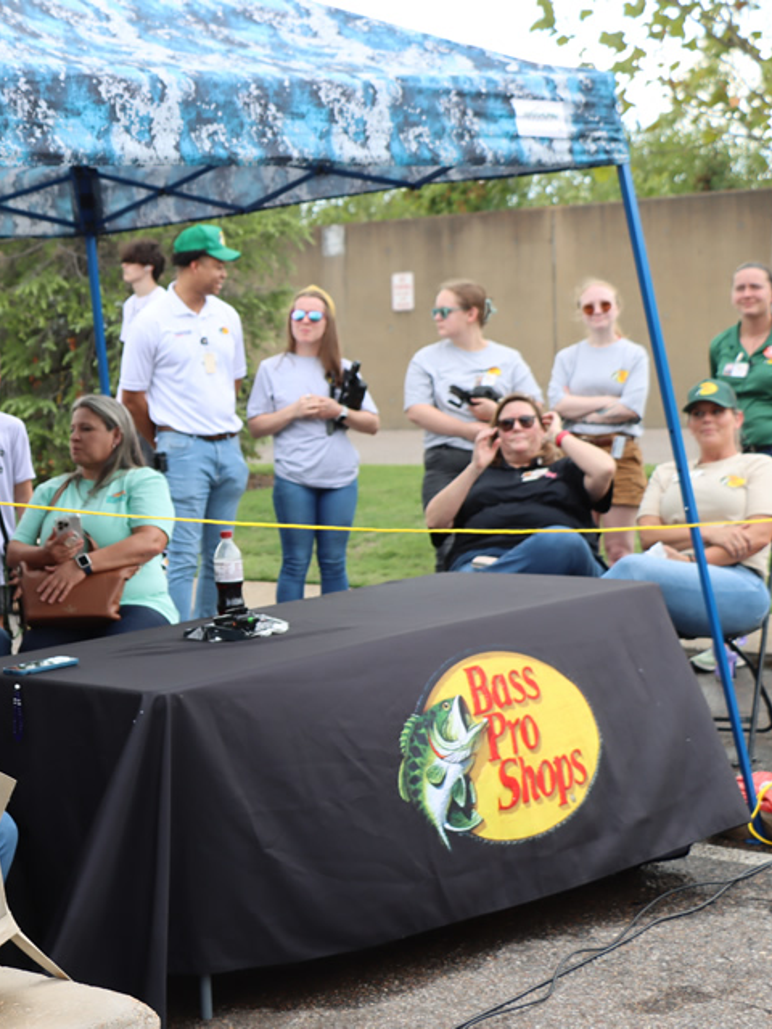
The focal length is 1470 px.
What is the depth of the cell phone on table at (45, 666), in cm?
364.6
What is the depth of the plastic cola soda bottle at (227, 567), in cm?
402.7
